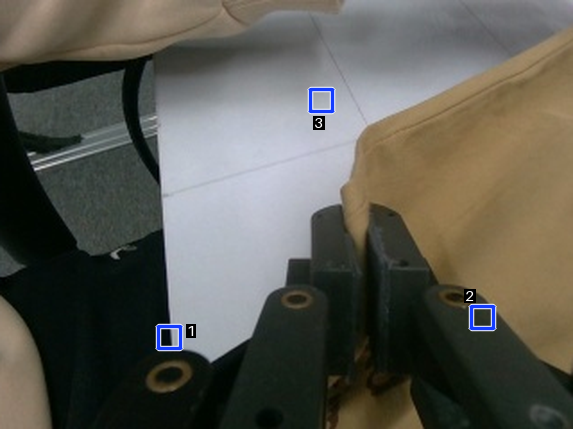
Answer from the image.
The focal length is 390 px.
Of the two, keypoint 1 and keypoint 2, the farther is keypoint 1.
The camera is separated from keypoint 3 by 21.1 cm.
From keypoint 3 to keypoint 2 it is 16.7 cm.
